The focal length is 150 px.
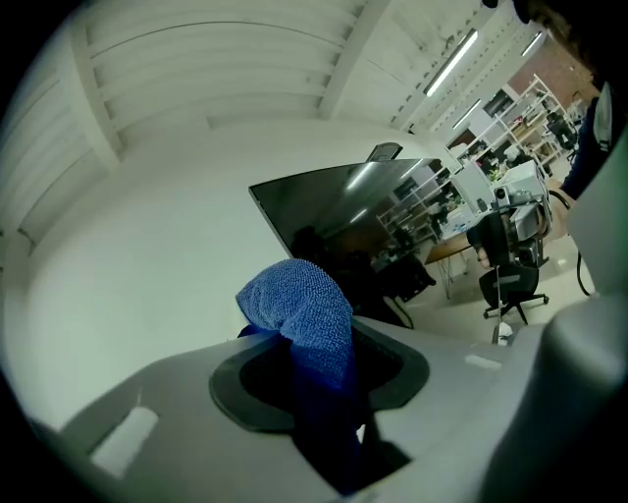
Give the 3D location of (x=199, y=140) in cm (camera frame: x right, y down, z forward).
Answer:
(-73.0, -67.0, 66.1)

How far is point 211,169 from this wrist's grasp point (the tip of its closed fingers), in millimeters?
908

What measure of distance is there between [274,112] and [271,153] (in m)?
0.616

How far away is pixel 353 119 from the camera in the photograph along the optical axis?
4.673 ft

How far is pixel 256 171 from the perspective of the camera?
729 millimetres

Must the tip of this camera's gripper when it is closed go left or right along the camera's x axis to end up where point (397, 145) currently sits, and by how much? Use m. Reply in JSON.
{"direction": "right", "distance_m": 0.325}

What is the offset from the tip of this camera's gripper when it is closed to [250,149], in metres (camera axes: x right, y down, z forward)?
(-0.409, -0.652, 0.653)

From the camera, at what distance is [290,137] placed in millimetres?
922

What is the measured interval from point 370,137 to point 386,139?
32.0cm

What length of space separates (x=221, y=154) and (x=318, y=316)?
997mm

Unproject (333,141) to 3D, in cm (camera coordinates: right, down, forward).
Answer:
(13.5, -87.2, 106.3)

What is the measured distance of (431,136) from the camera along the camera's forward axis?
2.282 metres

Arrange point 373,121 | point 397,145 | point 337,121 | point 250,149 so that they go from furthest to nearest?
point 373,121 → point 337,121 → point 250,149 → point 397,145

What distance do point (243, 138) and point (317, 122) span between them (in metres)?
0.727

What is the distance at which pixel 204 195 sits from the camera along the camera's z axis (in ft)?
1.936

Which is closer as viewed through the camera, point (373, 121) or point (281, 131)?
point (281, 131)

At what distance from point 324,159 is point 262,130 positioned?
50.1cm

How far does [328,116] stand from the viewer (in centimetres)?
116.7

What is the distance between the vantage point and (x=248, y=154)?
74.6 centimetres

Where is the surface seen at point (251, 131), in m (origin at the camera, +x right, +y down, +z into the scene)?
(-0.450, -0.813, 0.824)

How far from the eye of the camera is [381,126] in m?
1.678

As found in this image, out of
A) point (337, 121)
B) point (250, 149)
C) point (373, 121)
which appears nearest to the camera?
point (250, 149)

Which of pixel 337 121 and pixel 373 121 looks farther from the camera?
pixel 373 121

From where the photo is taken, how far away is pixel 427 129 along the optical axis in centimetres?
235.6

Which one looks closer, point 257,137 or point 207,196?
point 207,196

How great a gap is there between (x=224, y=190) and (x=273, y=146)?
1.495 feet
